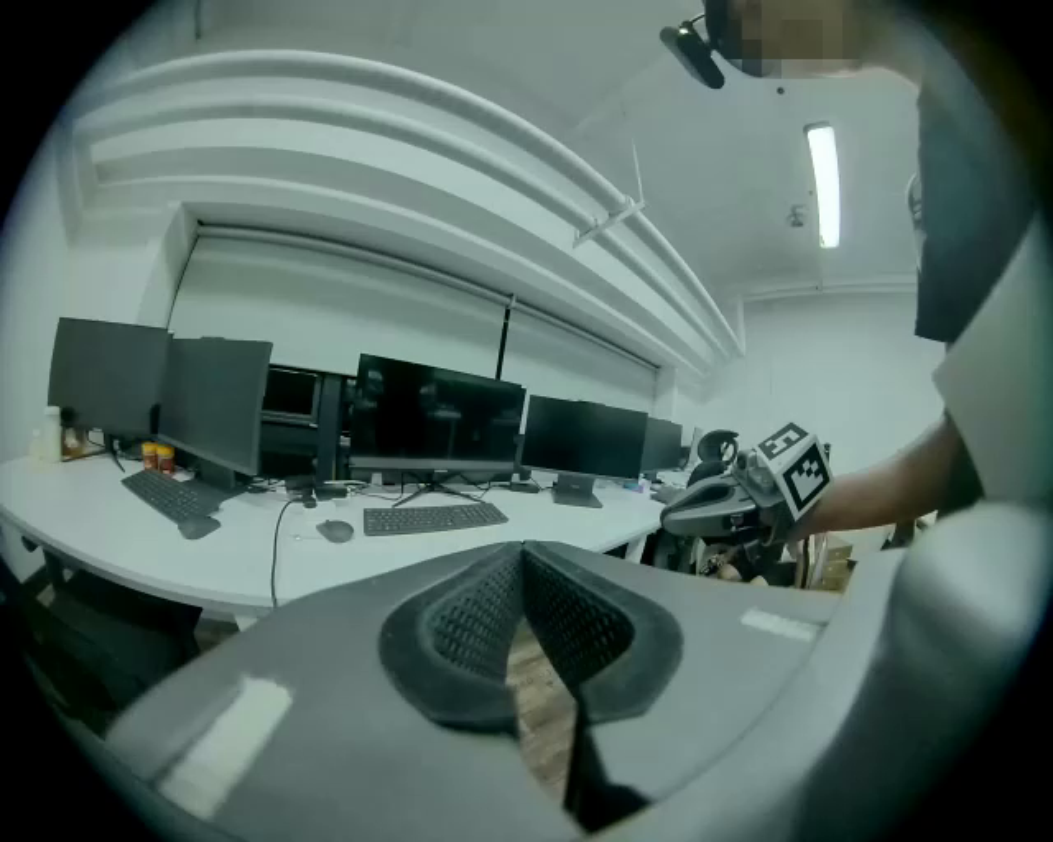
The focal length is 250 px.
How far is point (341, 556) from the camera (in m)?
0.416
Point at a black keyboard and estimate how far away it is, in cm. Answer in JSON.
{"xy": [430, 518], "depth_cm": 66.6}
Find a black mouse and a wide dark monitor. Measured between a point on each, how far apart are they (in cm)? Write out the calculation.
Black mouse: at (334, 530), depth ≈ 48.6 cm
Wide dark monitor: at (415, 416), depth ≈ 78.5 cm
Offset in the image plane ≈ 29.4 cm
Depth offset = 78.5 − 48.6 = 29.9 cm
Distance = √(offset in the image plane² + depth offset²) = √(29.4² + 29.9²) = 41.9 cm
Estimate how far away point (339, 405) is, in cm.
101.5
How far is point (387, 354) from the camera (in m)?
1.083
